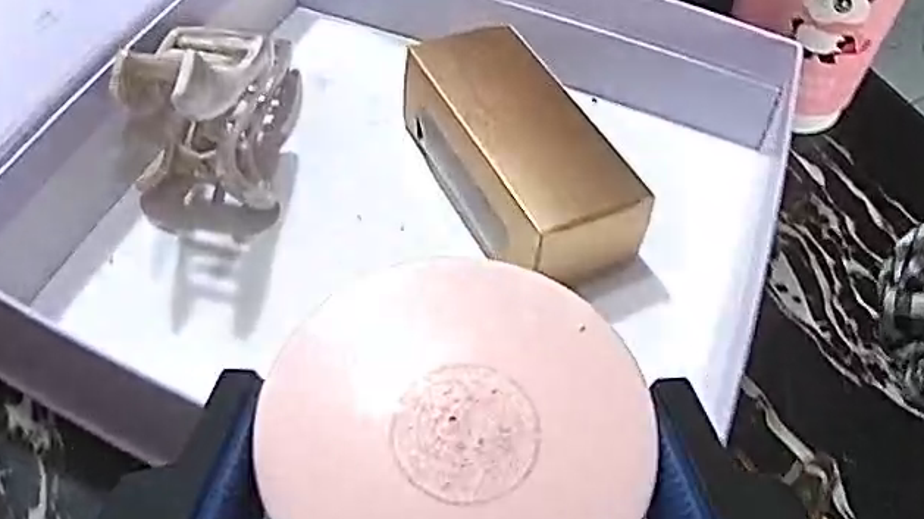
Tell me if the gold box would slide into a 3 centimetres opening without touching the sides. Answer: No
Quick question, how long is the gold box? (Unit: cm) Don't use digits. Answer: Eleven centimetres
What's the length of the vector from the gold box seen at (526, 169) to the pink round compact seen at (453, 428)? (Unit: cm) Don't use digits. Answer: Nineteen centimetres
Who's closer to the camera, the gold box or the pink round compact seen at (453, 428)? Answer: The pink round compact
